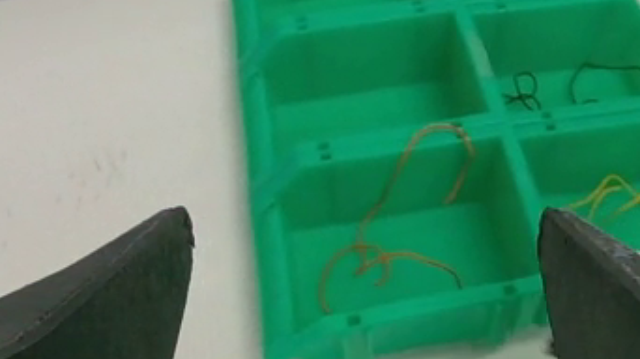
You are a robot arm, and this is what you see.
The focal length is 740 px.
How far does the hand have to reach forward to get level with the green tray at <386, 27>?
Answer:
33.2 cm.
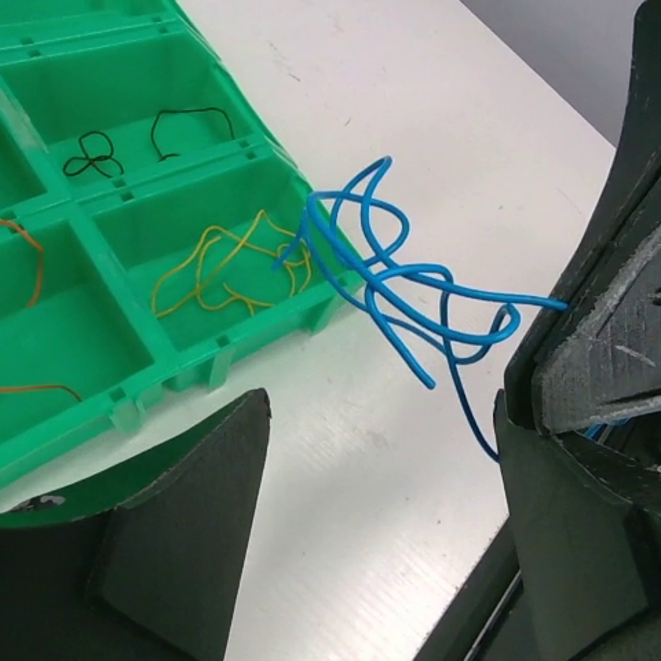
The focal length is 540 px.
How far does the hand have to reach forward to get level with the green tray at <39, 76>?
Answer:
27.8 cm.
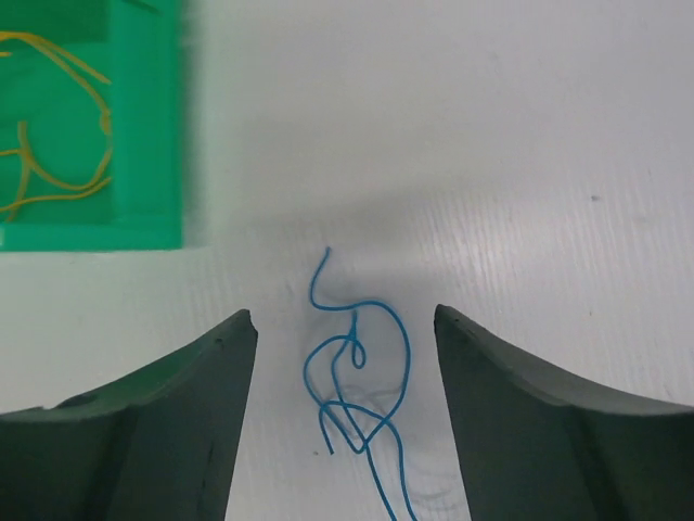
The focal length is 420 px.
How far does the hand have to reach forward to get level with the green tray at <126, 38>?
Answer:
10.4 cm.
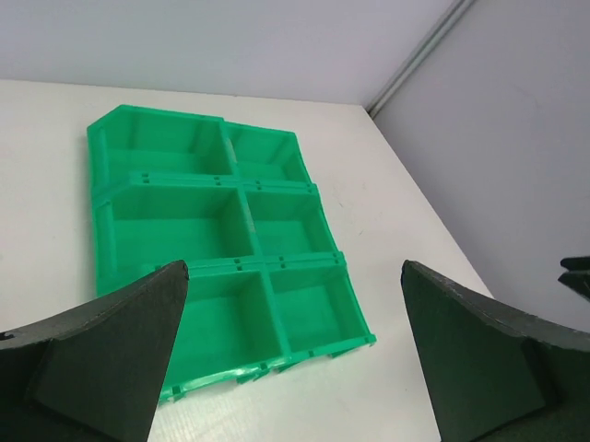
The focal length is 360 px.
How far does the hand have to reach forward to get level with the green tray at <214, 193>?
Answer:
25.7 cm.
